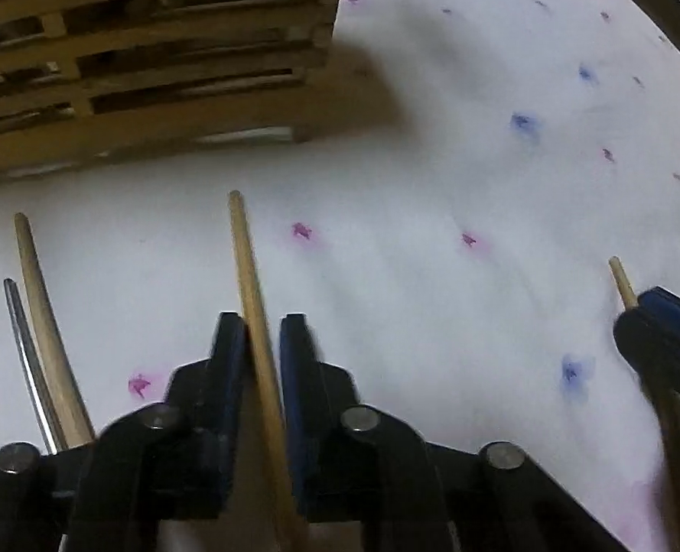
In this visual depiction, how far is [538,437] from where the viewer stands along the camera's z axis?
0.13 m

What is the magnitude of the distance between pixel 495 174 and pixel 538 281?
0.04 meters

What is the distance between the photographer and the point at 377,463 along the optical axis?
72 millimetres

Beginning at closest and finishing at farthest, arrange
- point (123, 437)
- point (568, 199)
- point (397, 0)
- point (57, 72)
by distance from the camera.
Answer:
1. point (123, 437)
2. point (57, 72)
3. point (568, 199)
4. point (397, 0)

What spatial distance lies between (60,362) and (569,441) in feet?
0.50

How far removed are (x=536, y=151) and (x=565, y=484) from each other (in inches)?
4.77

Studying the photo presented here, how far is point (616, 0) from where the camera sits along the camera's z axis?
24.5 centimetres

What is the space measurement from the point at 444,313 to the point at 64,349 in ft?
0.36

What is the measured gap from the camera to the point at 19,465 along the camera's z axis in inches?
2.43

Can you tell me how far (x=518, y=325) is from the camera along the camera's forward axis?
0.14 m

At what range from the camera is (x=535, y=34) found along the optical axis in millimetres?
205

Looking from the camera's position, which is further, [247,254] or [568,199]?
[568,199]

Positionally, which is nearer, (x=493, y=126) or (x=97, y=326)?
(x=97, y=326)

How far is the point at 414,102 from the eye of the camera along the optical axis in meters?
0.17

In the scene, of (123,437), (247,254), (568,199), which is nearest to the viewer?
(123,437)

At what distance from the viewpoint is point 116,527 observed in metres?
0.05

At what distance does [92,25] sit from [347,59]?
10.8cm

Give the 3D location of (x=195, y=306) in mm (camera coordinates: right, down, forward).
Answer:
(-39, 9, 125)

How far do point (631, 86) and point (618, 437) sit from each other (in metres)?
0.18

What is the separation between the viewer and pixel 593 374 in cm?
14.0

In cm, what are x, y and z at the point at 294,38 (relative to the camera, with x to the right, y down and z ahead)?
(-1.1, -6.4, 11.7)

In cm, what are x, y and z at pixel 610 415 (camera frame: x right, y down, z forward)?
(9.2, 4.9, 13.5)

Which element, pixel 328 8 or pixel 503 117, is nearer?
pixel 328 8
